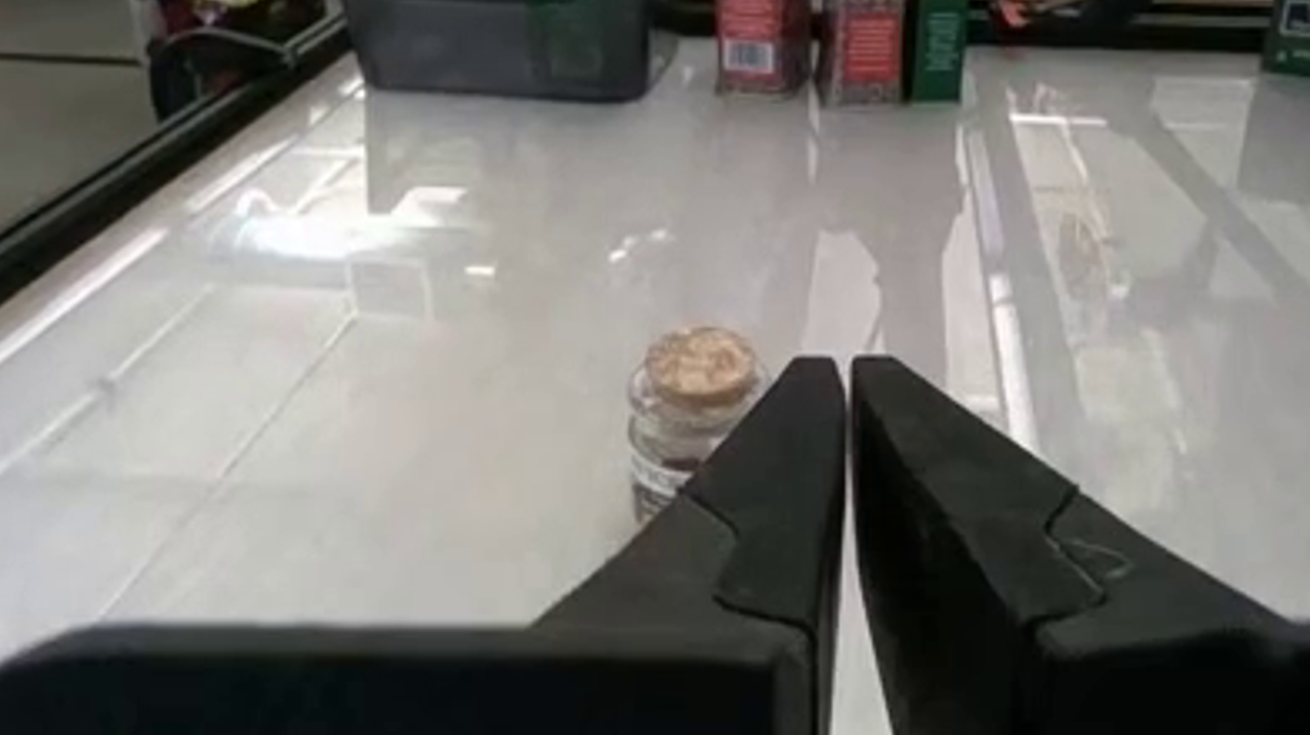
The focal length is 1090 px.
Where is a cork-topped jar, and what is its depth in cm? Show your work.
Location: (696, 379)
Endpoints: (632, 457), (737, 335)
Span in the image = sqrt((737 - 632)^2 + (457 - 335)^2) = 161 px
Physical span ≈ 4.2 cm
Depth = focal length * physical span / span in the image = 1090 * 4.2 / 161 = 28.4 cm
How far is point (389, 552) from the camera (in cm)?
31.2
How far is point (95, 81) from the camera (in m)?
3.045
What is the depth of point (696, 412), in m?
0.279
